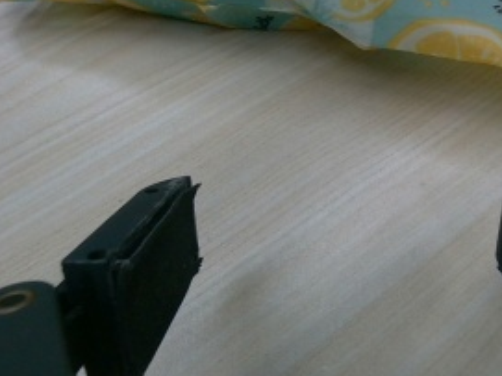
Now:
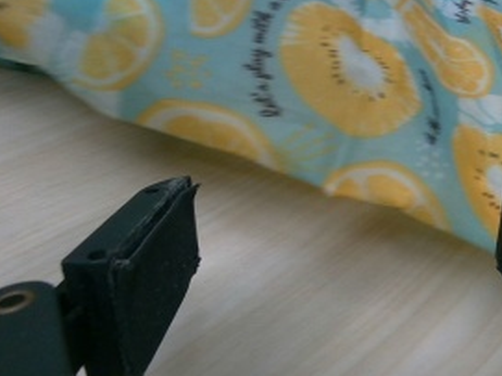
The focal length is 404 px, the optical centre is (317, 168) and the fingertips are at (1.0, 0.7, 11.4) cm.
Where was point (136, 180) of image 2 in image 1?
[372, 107]
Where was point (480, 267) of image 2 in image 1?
out of view
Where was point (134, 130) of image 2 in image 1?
[369, 62]
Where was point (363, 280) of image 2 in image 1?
out of view
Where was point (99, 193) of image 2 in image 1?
[345, 120]
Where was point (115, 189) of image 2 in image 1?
[358, 116]
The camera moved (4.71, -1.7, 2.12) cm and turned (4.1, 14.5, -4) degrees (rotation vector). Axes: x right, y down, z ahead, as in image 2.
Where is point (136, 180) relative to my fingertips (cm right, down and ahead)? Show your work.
In image 1: (372, 107)
Lens distortion: small
Without the rotation = (372, 107) rotated by (-4.1, -14.5, 4) degrees = (272, 137)
Shift in x = 272 − 136 = 136 px
Pixels from centre = 272 − 317 = -45 px
Depth = (focal length × move right − pixels from centre × move ahead) ÷ shift = (404 × 4.71 − (-45) × 2.12) ÷ 136 = (1902.84 − (-95.4)) ÷ 136 = 1998.24 ÷ 136 = 14.7 cm
Right of the camera = (x − centre x) × depth ÷ focal length = (136 − 317) × 14.7 ÷ 404 = -6.6 cm
Down from the camera = (y − centre y) × depth ÷ focal length = (180 − 168) × 14.7 ÷ 404 = 0.4 cm
From the fingertips = (right, down, depth) − fingertips = (-6.6, 0.4, 14.7) − (1.0, 0.7, 11.4) = (-7.6, -0.3, 3.3) cm
If I closed now, would that point be between the fingertips? no
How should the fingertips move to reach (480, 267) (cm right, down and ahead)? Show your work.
In image 1: out of view, so can't triangulate
Depth by eye ≈ 15.6 cm
Right of the camera = (x − centre x) × depth ÷ focal length = (480 − 317) × 15.6 ÷ 404 = 6.3 cm
Down from the camera = (y − centre y) × depth ÷ focal length = (267 − 168) × 15.6 ÷ 404 = 3.8 cm
From the fingertips = (right, down, depth) − fingertips = (6.3, 3.8, 15.6) − (1.0, 0.7, 11.4) = (5.3, 3.1, 4.2) cm
If I closed now, would that point be between the fingertips? no
